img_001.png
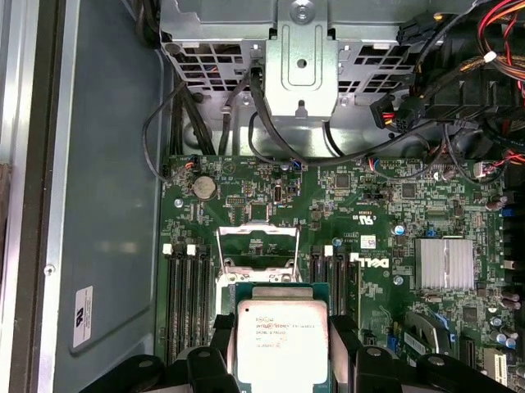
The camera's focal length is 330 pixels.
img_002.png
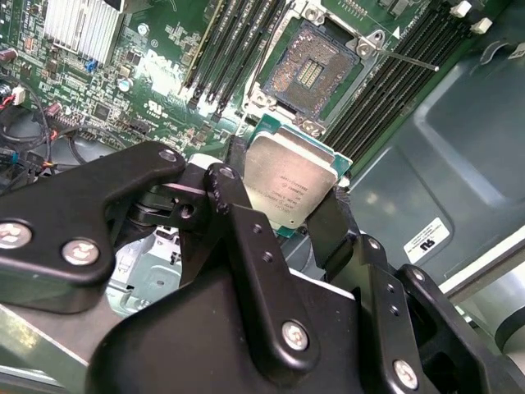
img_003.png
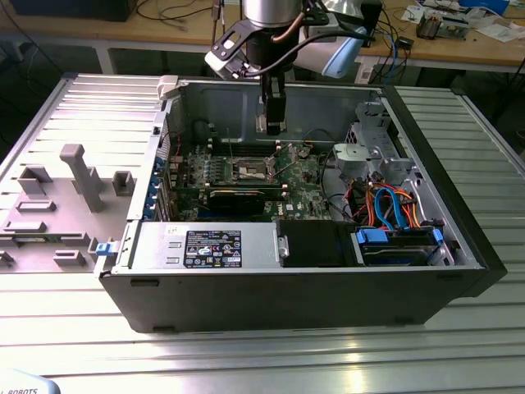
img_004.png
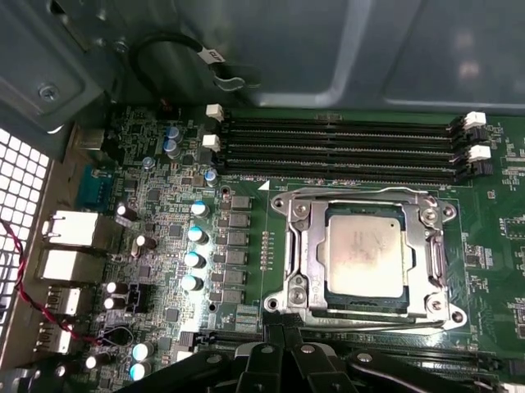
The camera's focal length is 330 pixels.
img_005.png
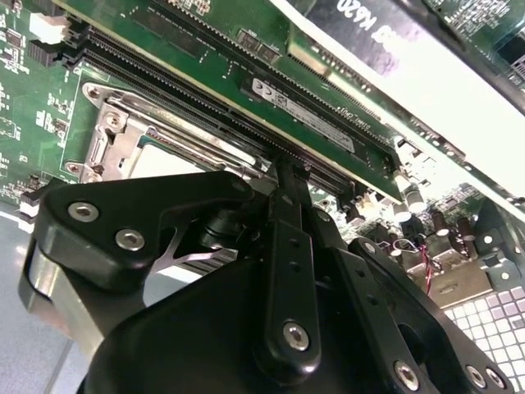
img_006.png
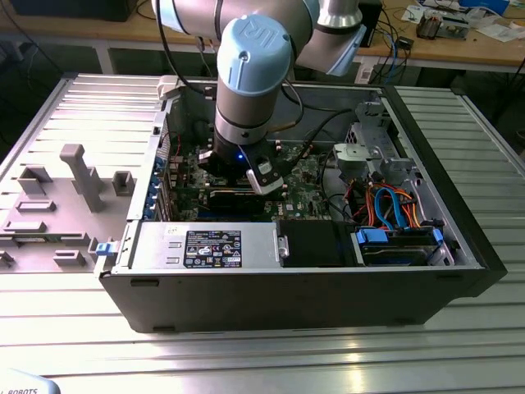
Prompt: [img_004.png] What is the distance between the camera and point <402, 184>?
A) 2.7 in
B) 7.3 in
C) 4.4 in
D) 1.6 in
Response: B)

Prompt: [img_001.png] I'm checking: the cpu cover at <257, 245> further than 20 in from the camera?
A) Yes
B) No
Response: B)

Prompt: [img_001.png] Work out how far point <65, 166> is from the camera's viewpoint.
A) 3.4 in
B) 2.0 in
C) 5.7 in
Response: C)

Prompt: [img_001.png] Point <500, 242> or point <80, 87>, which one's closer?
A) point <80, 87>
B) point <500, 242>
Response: A)

